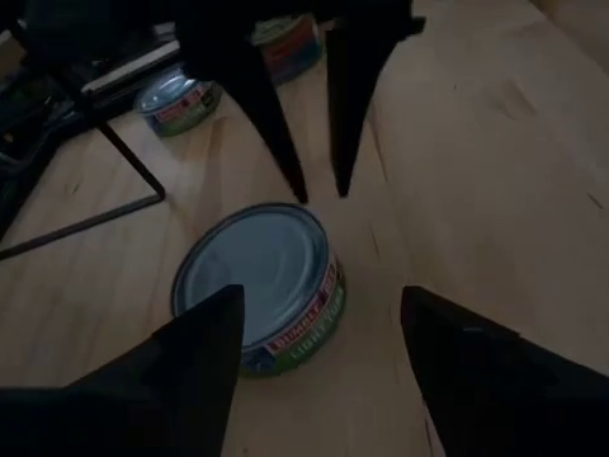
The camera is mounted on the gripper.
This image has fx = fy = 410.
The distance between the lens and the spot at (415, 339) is 10.1 cm.
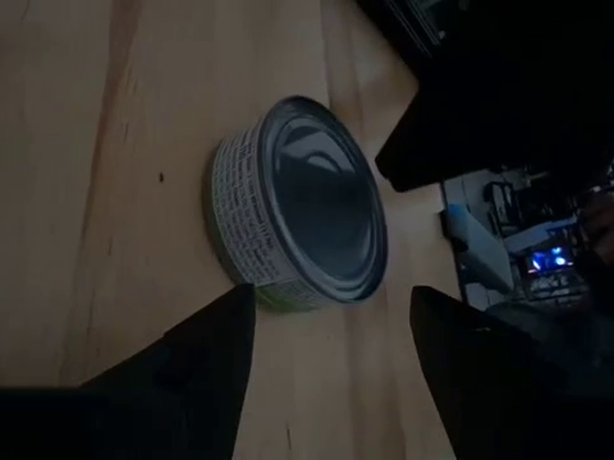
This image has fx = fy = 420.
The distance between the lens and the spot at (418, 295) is 10.1 cm.
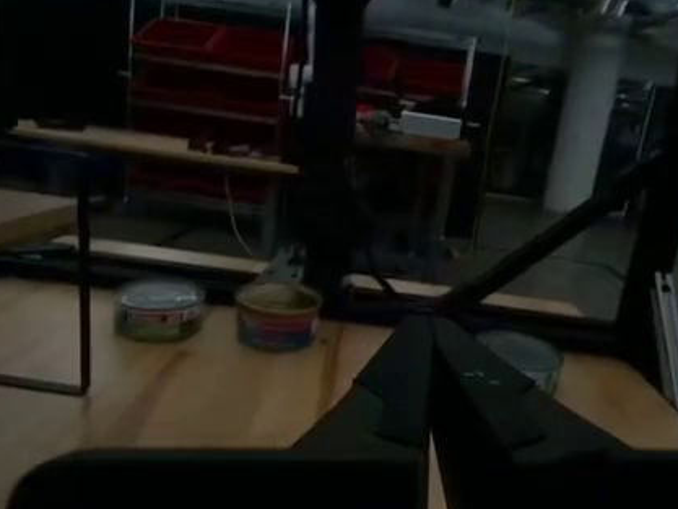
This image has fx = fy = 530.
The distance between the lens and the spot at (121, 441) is 36.2 cm.
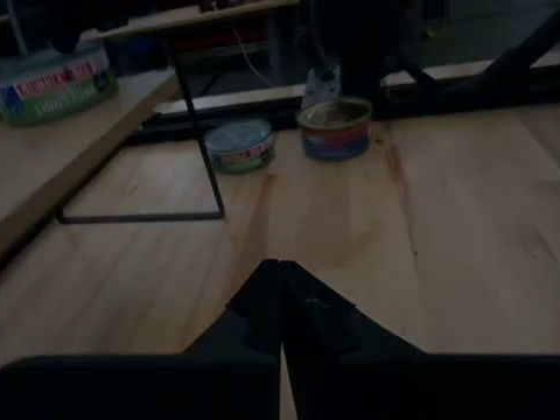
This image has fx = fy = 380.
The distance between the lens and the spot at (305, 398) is 8.0 cm.
